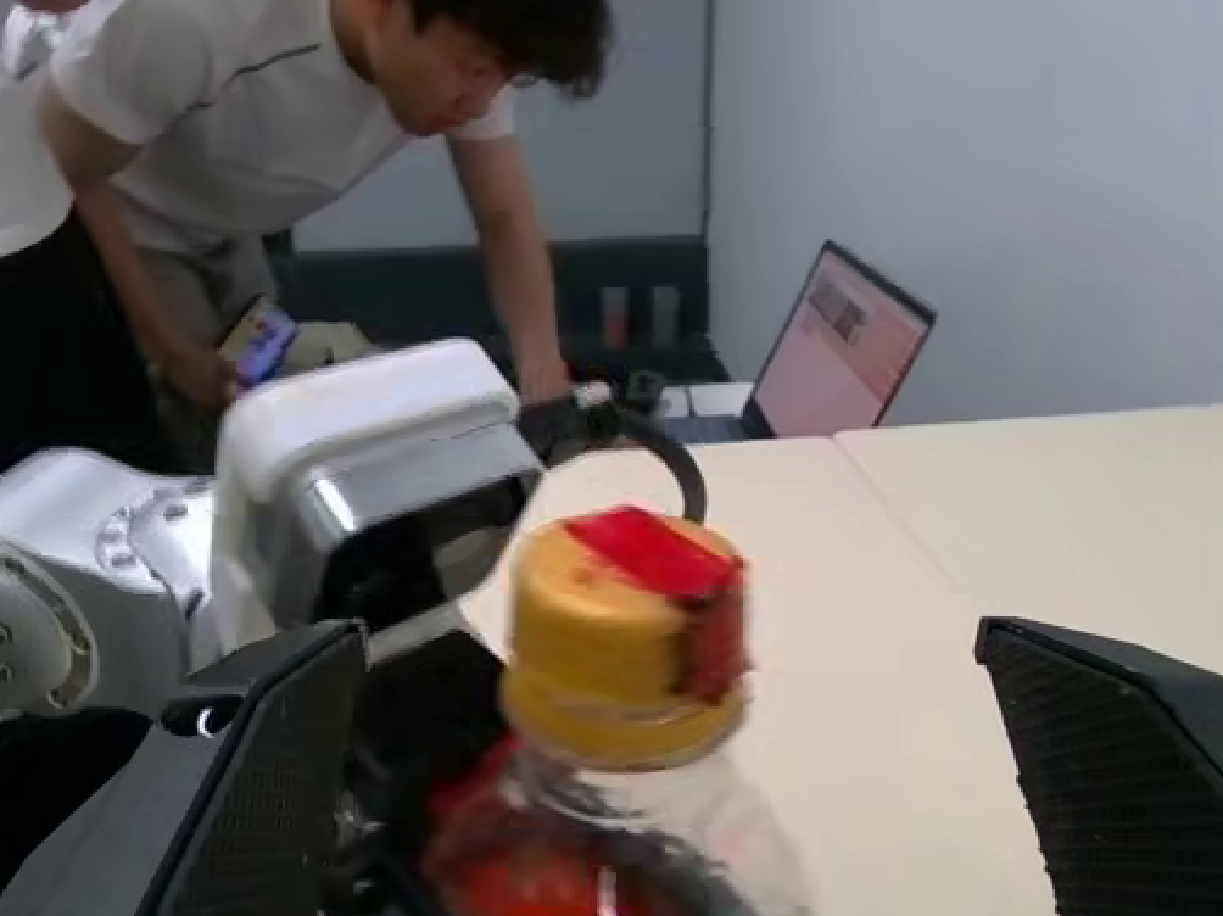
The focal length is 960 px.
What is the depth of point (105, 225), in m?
1.021
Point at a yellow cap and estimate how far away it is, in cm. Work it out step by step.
Location: (622, 676)
Edge pixels: (623, 512), (623, 768)
Size in the image = 768 − 512 = 256 px
Physical size ≈ 3.3 cm
Depth = focal length × physical size / size in the image = 960 × 3.3 / 256 = 12.4 cm
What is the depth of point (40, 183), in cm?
83.7
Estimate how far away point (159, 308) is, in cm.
110.1
